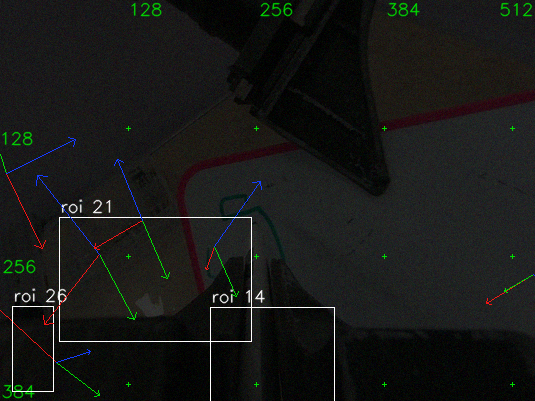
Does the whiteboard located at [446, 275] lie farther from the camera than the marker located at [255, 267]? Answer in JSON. {"result": true}
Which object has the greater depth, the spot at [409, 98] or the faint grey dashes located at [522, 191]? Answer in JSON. {"result": "spot at [409, 98]"}
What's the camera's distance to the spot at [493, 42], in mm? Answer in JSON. {"result_mm": 507}
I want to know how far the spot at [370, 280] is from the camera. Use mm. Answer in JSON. {"result_mm": 215}
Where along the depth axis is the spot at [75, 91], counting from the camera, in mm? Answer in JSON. {"result_mm": 559}
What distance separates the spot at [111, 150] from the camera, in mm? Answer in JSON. {"result_mm": 649}
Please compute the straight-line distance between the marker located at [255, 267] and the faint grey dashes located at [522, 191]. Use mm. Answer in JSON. {"result_mm": 152}
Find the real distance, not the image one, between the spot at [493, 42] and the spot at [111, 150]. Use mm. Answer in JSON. {"result_mm": 628}
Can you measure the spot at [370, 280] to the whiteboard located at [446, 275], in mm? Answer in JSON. {"result_mm": 41}
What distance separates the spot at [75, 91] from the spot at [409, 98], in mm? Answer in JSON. {"result_mm": 498}
